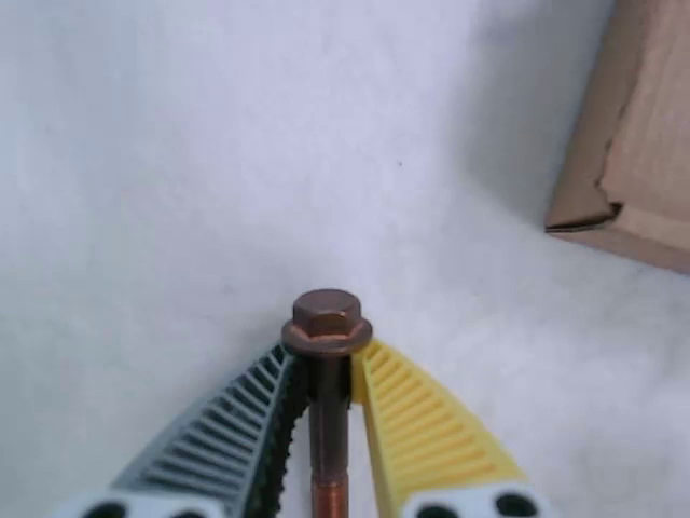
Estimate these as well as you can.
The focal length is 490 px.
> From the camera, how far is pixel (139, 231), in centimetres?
16.0 cm
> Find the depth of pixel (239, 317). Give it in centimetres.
15.8 cm
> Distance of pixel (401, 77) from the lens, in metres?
0.166 m
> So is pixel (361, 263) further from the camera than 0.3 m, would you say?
No
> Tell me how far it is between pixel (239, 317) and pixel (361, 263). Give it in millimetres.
43 mm
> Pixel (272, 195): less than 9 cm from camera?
No
